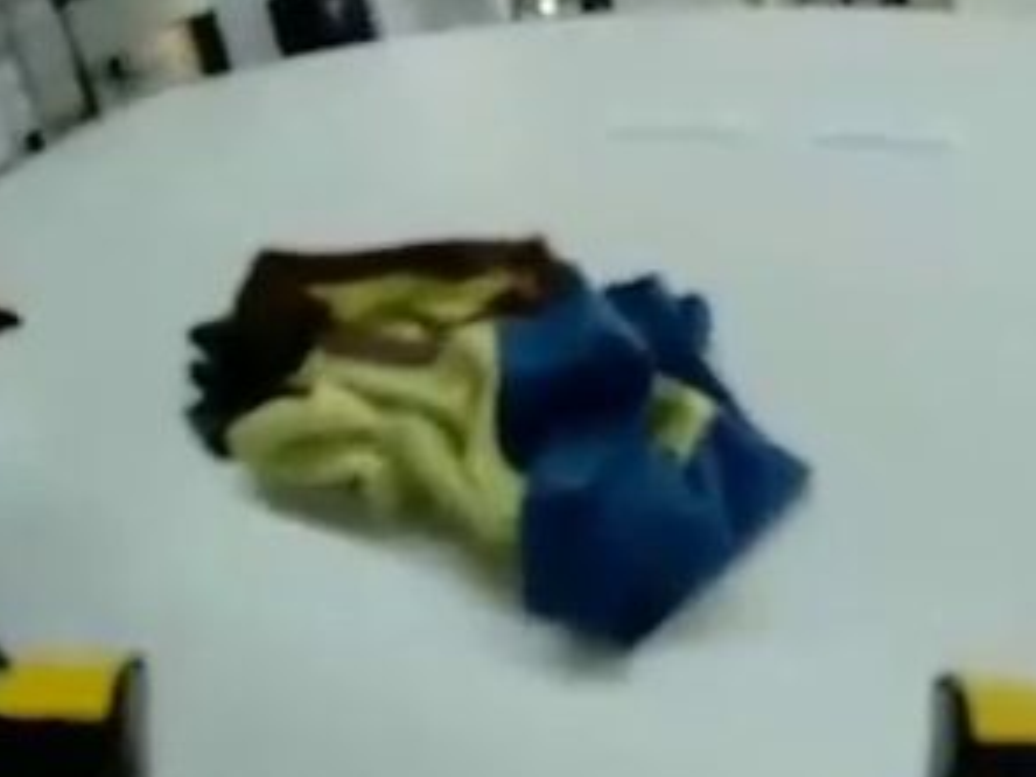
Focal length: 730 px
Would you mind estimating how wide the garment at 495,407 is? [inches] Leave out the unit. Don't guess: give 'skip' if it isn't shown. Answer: 4.6
